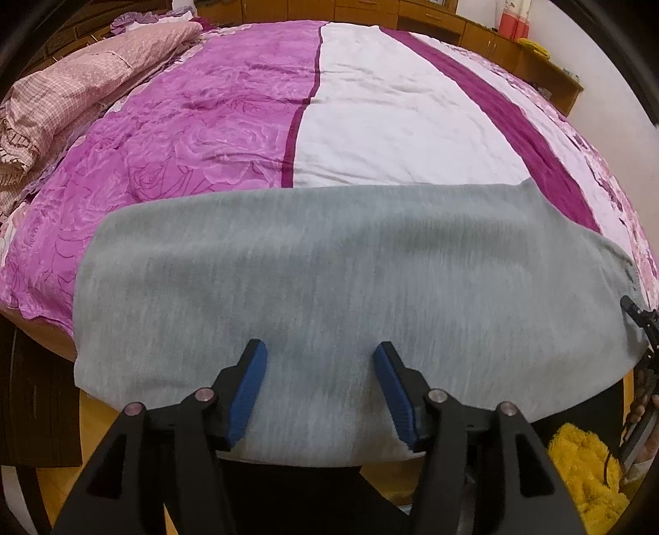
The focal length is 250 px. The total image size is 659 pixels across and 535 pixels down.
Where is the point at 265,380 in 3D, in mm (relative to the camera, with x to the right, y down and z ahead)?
(-25, 48, 112)

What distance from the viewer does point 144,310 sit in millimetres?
113

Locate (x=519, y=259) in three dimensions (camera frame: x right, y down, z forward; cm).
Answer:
(15.5, -1.6, 14.8)

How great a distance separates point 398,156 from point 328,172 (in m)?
0.070

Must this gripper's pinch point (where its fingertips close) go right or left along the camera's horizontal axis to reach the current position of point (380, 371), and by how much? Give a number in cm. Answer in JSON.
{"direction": "right", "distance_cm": 2.8}

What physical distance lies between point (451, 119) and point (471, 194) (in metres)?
0.172

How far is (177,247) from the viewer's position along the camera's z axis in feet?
0.408

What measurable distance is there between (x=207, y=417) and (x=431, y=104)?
0.406 m

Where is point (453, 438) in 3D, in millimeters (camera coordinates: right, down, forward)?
(37, 43, 52)

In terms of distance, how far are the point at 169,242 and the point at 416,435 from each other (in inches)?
5.83

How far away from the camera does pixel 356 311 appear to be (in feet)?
0.409

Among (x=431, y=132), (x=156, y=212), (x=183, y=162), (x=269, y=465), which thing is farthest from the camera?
(x=431, y=132)

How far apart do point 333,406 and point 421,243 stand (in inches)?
4.18

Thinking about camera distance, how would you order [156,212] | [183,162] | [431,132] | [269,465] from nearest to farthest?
[269,465] → [156,212] → [183,162] → [431,132]

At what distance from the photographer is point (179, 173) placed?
0.554 ft

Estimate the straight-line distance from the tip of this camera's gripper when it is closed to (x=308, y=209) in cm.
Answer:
8.0

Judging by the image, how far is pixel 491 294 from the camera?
0.135 m

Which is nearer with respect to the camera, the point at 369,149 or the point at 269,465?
the point at 269,465

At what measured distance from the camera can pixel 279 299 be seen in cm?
12.4

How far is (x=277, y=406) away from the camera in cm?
10.8

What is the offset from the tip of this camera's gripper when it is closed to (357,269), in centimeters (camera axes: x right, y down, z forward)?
(2.1, -4.1, 0.4)

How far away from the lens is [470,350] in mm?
119

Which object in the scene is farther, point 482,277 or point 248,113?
point 248,113

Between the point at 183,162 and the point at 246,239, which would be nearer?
the point at 246,239

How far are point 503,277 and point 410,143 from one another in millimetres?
150

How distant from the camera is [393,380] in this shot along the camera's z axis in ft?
0.288

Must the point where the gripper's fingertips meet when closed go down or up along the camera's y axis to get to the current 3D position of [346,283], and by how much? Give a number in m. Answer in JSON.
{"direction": "up", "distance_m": 0.034}
